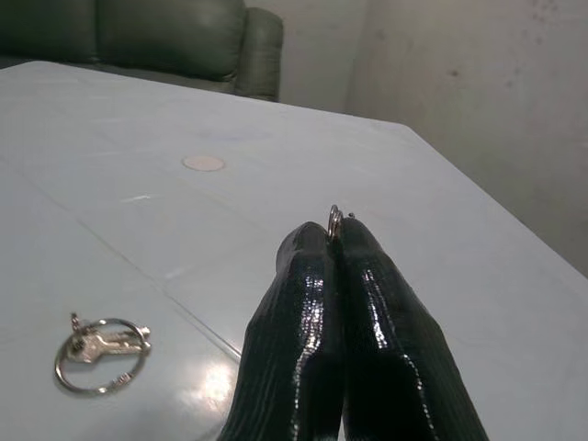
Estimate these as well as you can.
**What's the length of the vector from the surface at column 293, row 273 to the surface at column 153, row 346? I need it in centimetres. Round it.**
16 cm

**What's the length of the vector from the surface at column 467, row 280 to the surface at column 413, row 257? I need it in centimetres. Round it.**
5 cm

**What's the length of the vector from the surface at column 107, row 396 to the surface at column 443, row 271? I need it in centimetres. Round it.**
26 cm

**How far back from the lens is the surface at column 107, row 396? I need it in centimetres. Round it.**
17 cm

**farther from camera: the surface at column 293, row 273 than the surface at column 467, row 280?**
No

**Which one is less deep in the scene, the surface at column 153, row 346 or the surface at column 308, row 239?**
The surface at column 308, row 239

**The surface at column 443, row 271 is how far from the camera? I need it in centimetres. Round it.**
32 cm

**What's the z-distance of the surface at column 413, row 257 from the camera? I need it in centimetres. Round it.**
33 cm

